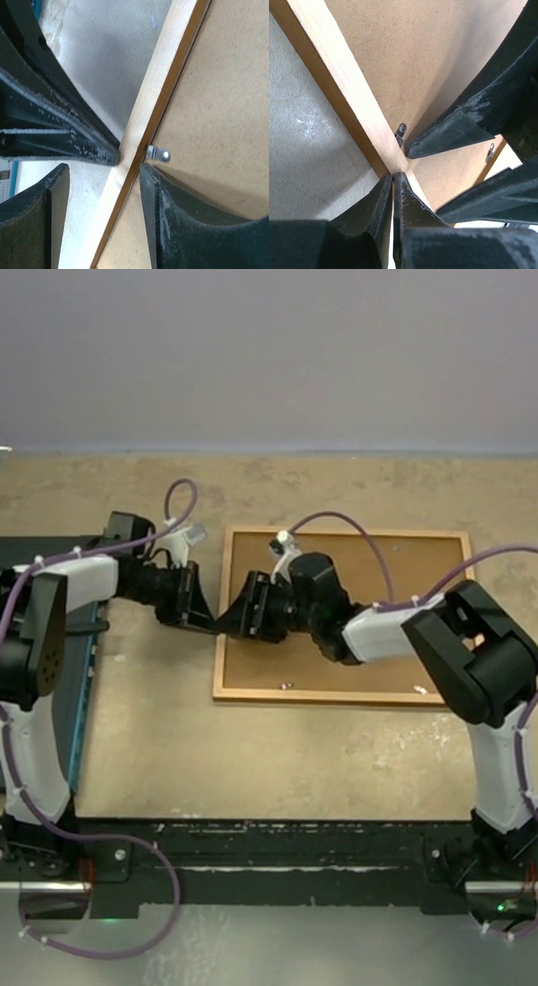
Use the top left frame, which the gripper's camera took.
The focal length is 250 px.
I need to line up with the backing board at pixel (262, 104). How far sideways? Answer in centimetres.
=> The side-to-side move that centers the gripper on the backing board at pixel (262, 104) is 6.6 cm to the right.
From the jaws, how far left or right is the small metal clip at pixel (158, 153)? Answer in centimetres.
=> The left/right gap between the gripper fingers and the small metal clip at pixel (158, 153) measures 3.1 cm to the right.
